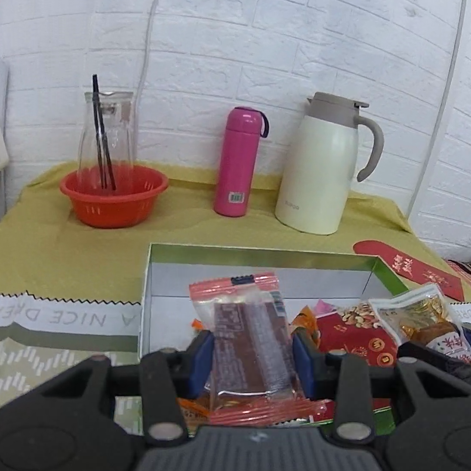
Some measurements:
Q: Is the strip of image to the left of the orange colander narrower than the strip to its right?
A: Yes
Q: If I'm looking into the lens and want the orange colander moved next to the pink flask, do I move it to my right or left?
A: Left
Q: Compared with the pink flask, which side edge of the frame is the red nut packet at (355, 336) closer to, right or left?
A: Right
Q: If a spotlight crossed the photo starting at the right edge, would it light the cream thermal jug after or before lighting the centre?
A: Before
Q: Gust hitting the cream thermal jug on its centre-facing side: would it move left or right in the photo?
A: Right
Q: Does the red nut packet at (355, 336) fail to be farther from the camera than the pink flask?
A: Yes
